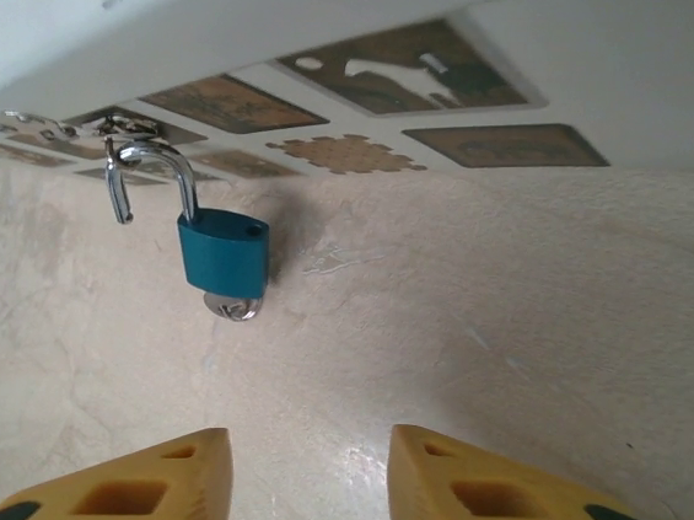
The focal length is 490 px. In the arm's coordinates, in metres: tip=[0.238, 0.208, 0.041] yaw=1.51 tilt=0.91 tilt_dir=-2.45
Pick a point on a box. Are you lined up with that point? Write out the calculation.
Box: pixel (286, 32)
Spot straight below the gripper: (395, 429)
Gap right in the image ≈ 0.029 m, after correcting for the viewing angle (in raw pixels, the point is left of the landing spot)
Gap up in the image ≈ 0.056 m
Image right, in the arm's axes = (cos(yaw), sin(yaw)) = (cos(1.51), sin(1.51)) = (0.061, 0.998)
Image up, in the arm's axes = (-sin(yaw), cos(yaw)) = (-0.998, 0.061)
Move = gap right · image right + gap up · image up = 0.029 · (0.061, 0.998) + 0.056 · (-0.998, 0.061) = (-0.054, 0.032) m
Target = tip + move = (0.238, 0.208) + (-0.054, 0.032) = (0.184, 0.240) m
Length of the move = √((-0.054)² + 0.032²) = 0.063 m
Lined up (within 0.02 m)? 0.063 ≥ 0.02, so no
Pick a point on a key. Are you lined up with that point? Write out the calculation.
Key: pixel (235, 307)
Spot straight below the gripper: (395, 429)
Gap right in the image ≈ -0.052 m
Gap up in the image ≈ 0.031 m
Image right, in the arm's axes = (cos(yaw), sin(yaw)) = (cos(1.51), sin(1.51)) = (0.061, 0.998)
Image up, in the arm's axes = (-sin(yaw), cos(yaw)) = (-0.998, 0.061)
Move = gap right · image right + gap up · image up = -0.052 · (0.061, 0.998) + 0.031 · (-0.998, 0.061) = (-0.034, -0.050) m
Target = tip + move = (0.238, 0.208) + (-0.034, -0.050) = (0.204, 0.158) m
Length of the move = √((-0.034)² + (-0.050)²) = 0.060 m
Lined up (within 0.02 m)? 0.060 ≥ 0.02, so no
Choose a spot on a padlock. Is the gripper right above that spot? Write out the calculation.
Padlock: pixel (222, 256)
Spot straight below the gripper: (395, 429)
Gap right in the image ≈ -0.036 m
Gap up in the image ≈ 0.043 m
Image right, in the arm's axes = (cos(yaw), sin(yaw)) = (cos(1.51), sin(1.51)) = (0.061, 0.998)
Image up, in the arm's axes = (-sin(yaw), cos(yaw)) = (-0.998, 0.061)
Move = gap right · image right + gap up · image up = -0.036 · (0.061, 0.998) + 0.043 · (-0.998, 0.061) = (-0.045, -0.033) m
Target = tip + move = (0.238, 0.208) + (-0.045, -0.033) = (0.193, 0.175) m
Length of the move = √((-0.045)² + (-0.033)²) = 0.056 m
Lined up (within 0.02 m)? 0.056 ≥ 0.02, so no
